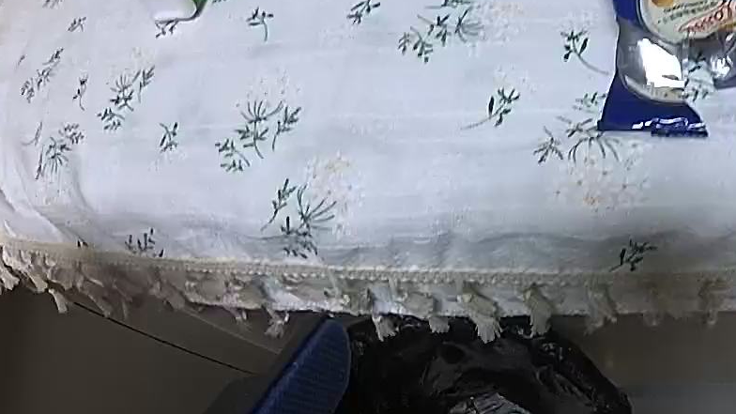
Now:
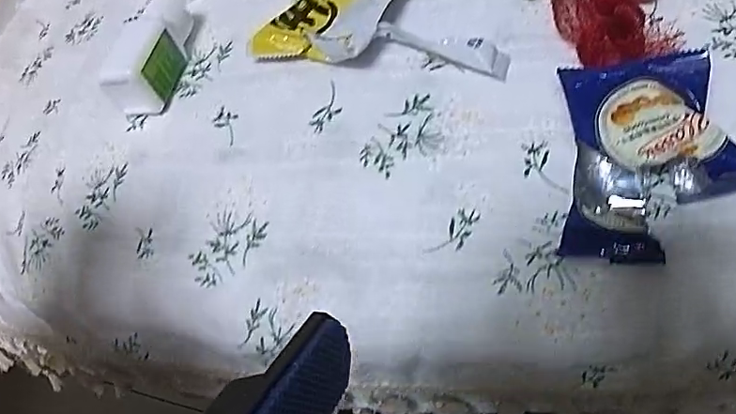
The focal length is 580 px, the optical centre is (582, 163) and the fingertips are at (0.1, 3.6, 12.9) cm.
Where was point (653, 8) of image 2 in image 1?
out of view
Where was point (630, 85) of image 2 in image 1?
out of view
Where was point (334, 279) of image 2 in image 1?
[368, 155]
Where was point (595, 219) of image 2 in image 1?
[638, 89]
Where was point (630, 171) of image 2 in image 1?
[670, 49]
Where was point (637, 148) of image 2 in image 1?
[678, 26]
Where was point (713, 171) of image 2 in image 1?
out of view
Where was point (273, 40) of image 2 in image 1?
out of view
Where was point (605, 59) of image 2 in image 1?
out of view
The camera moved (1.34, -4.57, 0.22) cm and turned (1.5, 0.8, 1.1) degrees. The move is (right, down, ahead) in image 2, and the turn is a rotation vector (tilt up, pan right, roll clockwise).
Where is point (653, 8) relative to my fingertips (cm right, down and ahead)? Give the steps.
Match in image 1: out of view, so can't triangulate
Depth by eye ~ 31.2 cm
Right of the camera ~ 4.0 cm
Down from the camera ~ -8.6 cm
Offset = (right, down, depth) - fingertips = (4.0, -8.6, 31.2) - (0.1, 3.6, 12.9) = (3.9, -12.2, 18.3) cm
Between the fingers? no
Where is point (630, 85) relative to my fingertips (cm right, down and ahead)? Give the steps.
Match in image 1: out of view, so can't triangulate
Depth by eye ~ 25.2 cm
Right of the camera = (x - centre x) * depth / focal length = (630 - 582) * 25.2 / 580 = 2.1 cm
Down from the camera = (y - centre y) * depth / focal length = (85 - 163) * 25.2 / 580 = -3.4 cm
Offset = (right, down, depth) - fingertips = (2.1, -3.4, 25.2) - (0.1, 3.6, 12.9) = (2.0, -7.0, 12.3) cm
Between the fingers? no
